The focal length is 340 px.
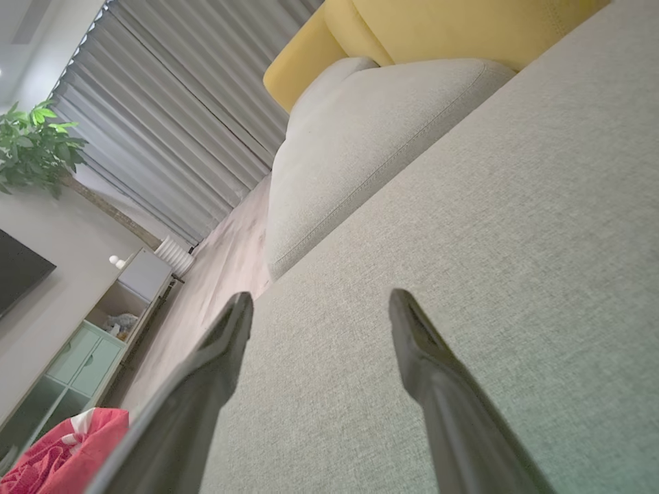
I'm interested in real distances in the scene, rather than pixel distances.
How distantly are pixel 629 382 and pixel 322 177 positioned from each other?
1.980 feet

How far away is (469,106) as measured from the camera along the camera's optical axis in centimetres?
55.7

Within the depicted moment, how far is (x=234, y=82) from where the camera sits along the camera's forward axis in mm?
3365

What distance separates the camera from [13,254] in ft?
7.475

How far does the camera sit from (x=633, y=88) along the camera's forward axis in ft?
0.747

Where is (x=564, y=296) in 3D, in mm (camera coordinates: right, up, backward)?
(113, -24, -163)

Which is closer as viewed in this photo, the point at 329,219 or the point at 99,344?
the point at 329,219

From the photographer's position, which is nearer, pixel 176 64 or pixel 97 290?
pixel 97 290

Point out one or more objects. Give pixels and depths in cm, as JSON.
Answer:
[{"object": "leafy plant", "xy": [31, 145], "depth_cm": 258.2}]

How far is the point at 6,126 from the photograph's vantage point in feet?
8.601

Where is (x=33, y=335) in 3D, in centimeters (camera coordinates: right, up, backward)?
(-199.2, -59.3, -211.5)

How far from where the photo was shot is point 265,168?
3739 millimetres

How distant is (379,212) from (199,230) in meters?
3.977

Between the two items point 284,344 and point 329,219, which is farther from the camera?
point 329,219

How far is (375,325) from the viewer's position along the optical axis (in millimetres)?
236

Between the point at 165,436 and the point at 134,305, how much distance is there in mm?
3016

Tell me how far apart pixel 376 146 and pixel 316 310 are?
1.310 feet

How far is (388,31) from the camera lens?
1199 millimetres
